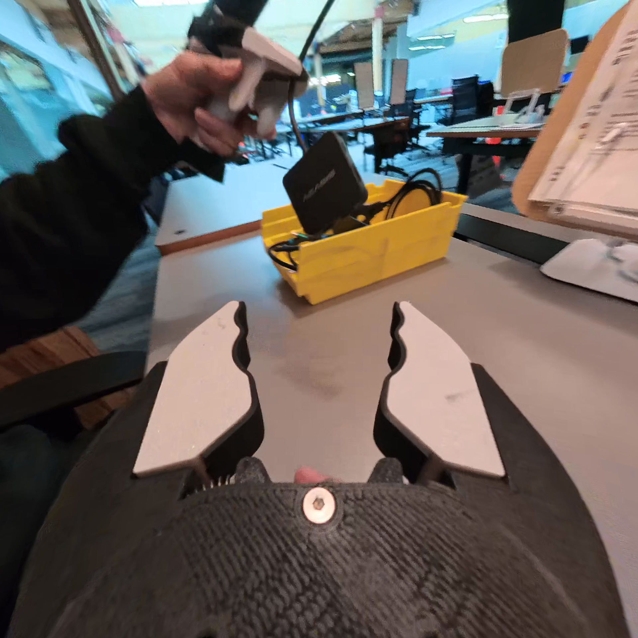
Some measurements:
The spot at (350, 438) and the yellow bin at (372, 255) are 0.266 metres apart.
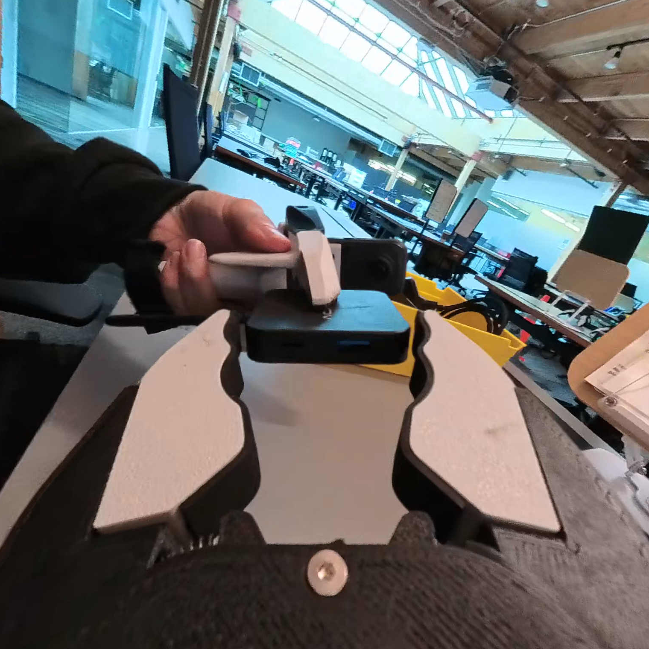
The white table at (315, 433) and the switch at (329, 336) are 0.208 metres apart.
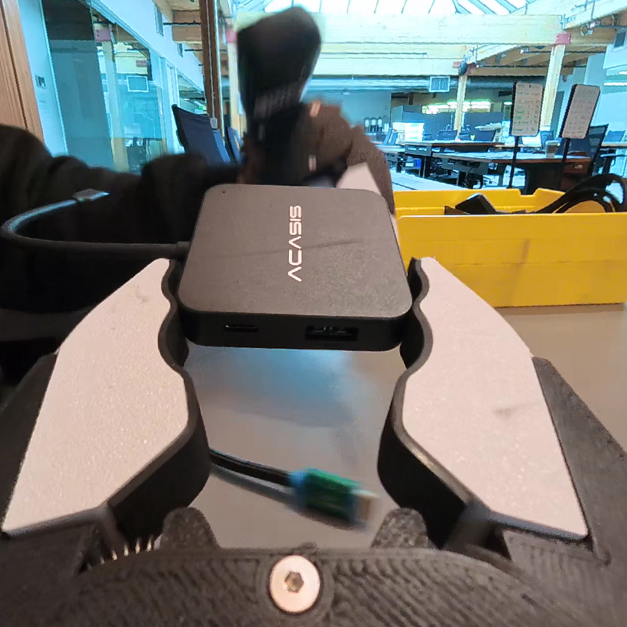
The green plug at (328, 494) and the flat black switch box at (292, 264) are 0.143 metres apart.
